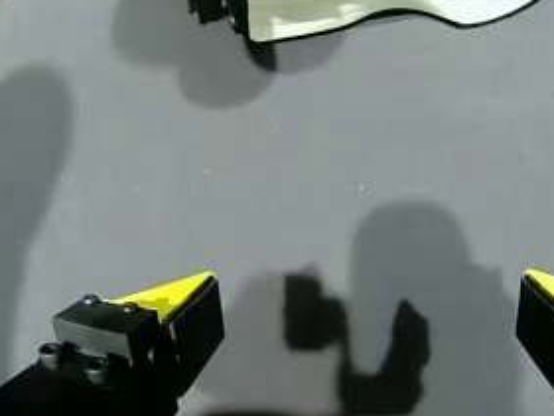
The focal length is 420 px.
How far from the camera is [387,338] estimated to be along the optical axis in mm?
235

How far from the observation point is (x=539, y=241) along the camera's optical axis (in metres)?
0.229

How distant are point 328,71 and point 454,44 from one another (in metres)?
0.095

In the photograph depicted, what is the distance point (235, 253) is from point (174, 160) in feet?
0.243

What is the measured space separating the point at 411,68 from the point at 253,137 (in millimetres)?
117

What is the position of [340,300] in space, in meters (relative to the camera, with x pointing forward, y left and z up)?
(0.244, -0.036, -0.056)

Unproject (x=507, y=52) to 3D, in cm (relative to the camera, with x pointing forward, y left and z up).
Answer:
(25.4, -16.6, 11.1)

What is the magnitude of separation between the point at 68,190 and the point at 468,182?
10.94 inches

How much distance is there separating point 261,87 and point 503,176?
0.173m

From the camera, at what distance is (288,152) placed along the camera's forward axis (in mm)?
264

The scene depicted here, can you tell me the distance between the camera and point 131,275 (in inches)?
10.43

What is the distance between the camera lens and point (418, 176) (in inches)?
9.81

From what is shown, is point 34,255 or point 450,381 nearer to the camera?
point 450,381

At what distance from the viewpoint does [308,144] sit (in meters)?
0.263

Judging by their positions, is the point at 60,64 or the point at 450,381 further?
the point at 60,64

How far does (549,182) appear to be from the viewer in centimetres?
23.4

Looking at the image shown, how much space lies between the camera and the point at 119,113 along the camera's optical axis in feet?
0.942

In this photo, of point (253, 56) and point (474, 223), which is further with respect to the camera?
point (253, 56)

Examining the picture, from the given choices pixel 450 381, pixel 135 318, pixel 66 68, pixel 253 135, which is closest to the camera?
pixel 135 318

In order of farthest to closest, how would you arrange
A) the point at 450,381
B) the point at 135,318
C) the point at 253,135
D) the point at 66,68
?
1. the point at 66,68
2. the point at 253,135
3. the point at 450,381
4. the point at 135,318

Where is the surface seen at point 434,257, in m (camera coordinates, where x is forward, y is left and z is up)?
(0.239, -0.093, -0.032)

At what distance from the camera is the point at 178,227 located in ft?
0.872

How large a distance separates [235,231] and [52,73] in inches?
8.24
